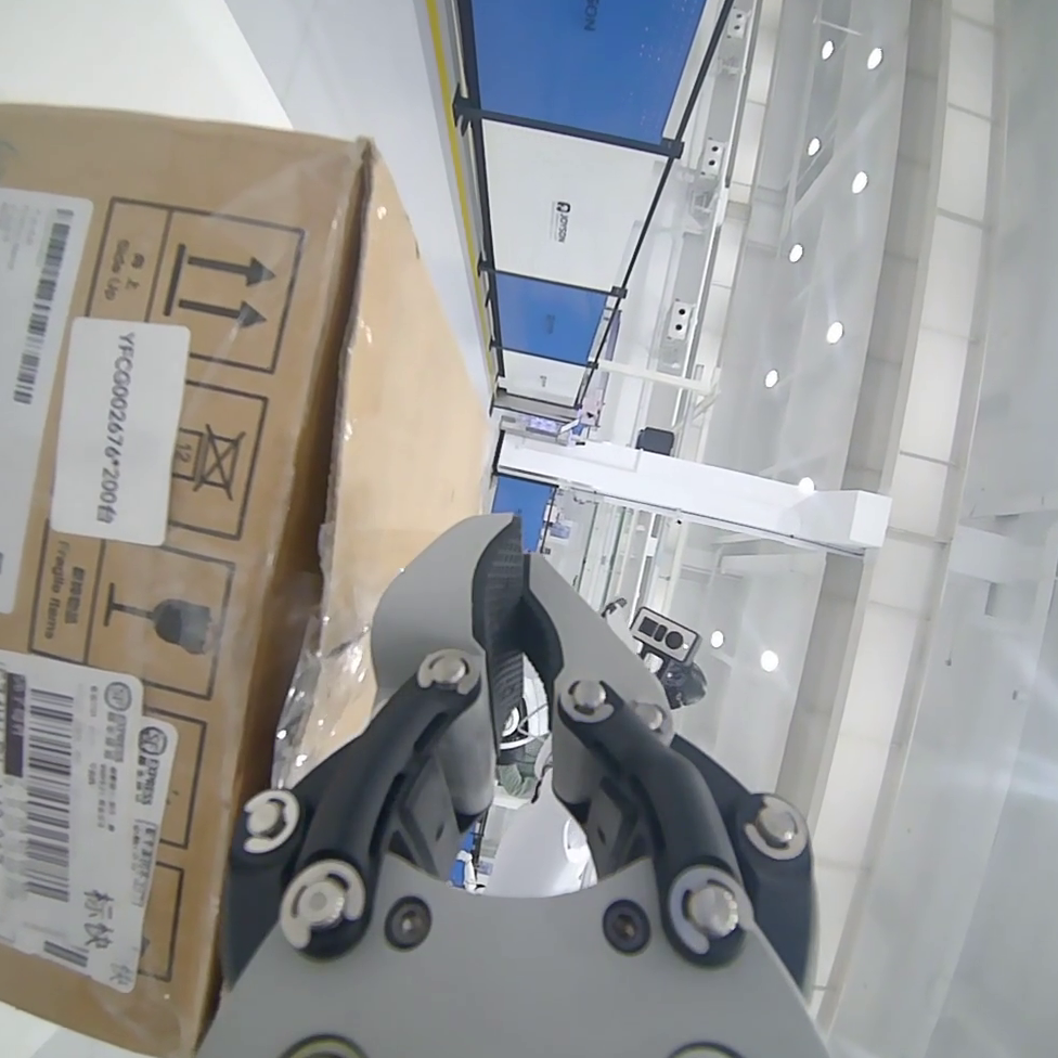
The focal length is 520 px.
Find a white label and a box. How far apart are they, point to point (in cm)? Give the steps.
White label: pixel (127, 370), depth ≈ 11.0 cm
Box: pixel (16, 279), depth ≈ 11.0 cm
Gap in the image plane ≈ 3.6 cm
Depth gap = 11.0 - 11.0 = 0.0 cm
Total distance = √(gap in the image plane² + depth gap²) = √(3.6² + 0.0²) = 3.6 cm
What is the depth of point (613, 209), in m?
2.919
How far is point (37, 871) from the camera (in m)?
0.119
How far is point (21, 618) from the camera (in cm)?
11.5
